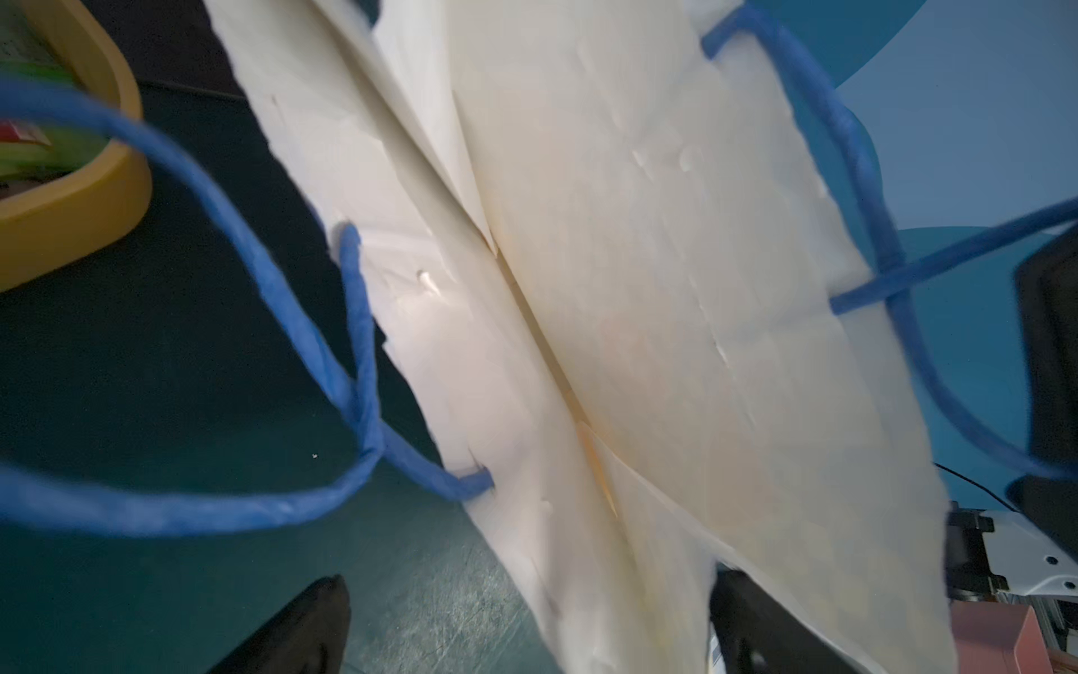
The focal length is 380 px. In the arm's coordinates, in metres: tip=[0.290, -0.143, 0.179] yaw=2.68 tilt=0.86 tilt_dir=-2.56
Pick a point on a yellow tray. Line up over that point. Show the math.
Yellow tray: at (84, 216)
Spot straight below the gripper: (398, 505)
Offset right in the picture ≈ -0.139 m
Offset up in the picture ≈ 0.116 m
Picture right, in the arm's axes = (cos(yaw), sin(yaw)) = (cos(2.68), sin(2.68)) = (-0.895, 0.445)
Picture up, in the arm's axes = (-sin(yaw), cos(yaw)) = (-0.445, -0.895)
Move = offset right * picture right + offset up * picture up = -0.139 * (-0.895, 0.445) + 0.116 * (-0.445, -0.895) = (0.073, -0.166) m
New position = tip + move = (0.290, -0.143) + (0.073, -0.166) = (0.363, -0.309) m
Distance to move = sqrt(0.073^2 + (-0.166)^2) = 0.181 m
Lined up before the move (within 0.02 m)? 0.181 >= 0.02, so no
